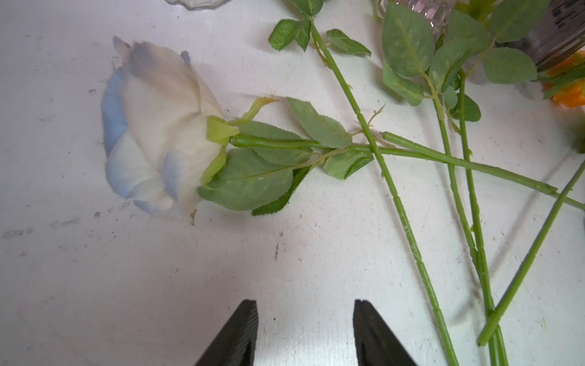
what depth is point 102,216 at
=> Approximately 12.6 cm
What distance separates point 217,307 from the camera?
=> Approximately 13.0 cm
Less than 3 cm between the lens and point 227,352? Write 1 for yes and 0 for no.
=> 0
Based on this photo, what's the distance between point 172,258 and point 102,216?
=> Approximately 4.2 cm
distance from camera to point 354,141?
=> Approximately 18.5 cm
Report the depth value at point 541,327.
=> Approximately 19.5 cm
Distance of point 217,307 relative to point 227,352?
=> Approximately 7.1 cm
